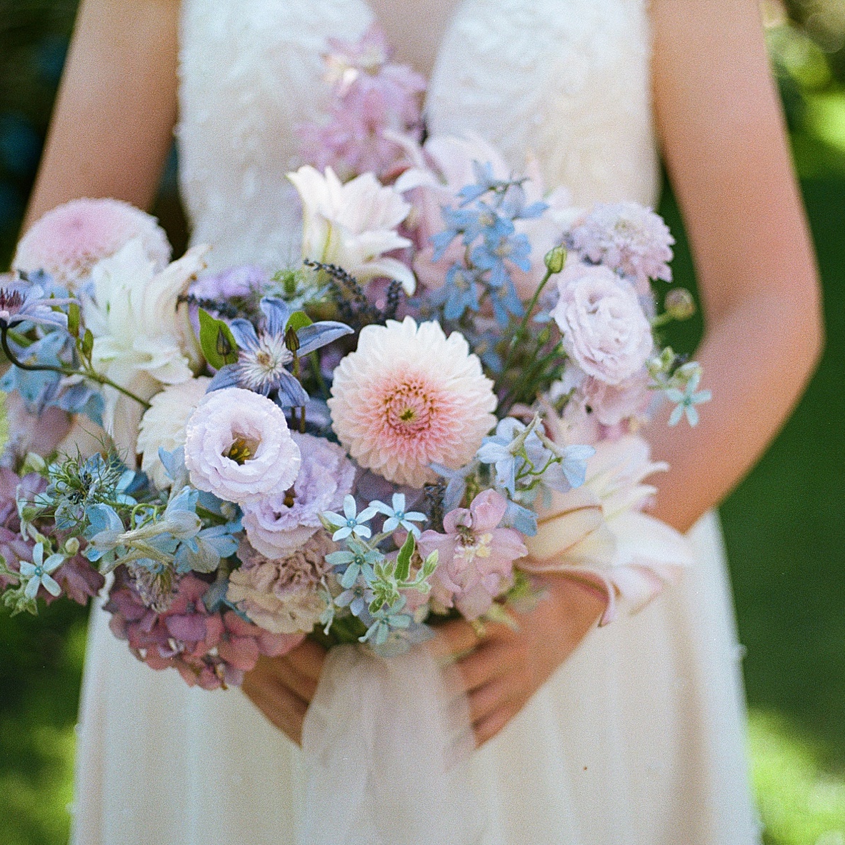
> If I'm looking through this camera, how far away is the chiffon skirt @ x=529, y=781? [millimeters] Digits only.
1073
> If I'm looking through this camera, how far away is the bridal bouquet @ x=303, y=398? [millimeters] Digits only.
804
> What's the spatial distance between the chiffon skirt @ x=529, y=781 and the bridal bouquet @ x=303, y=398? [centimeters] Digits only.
36.8
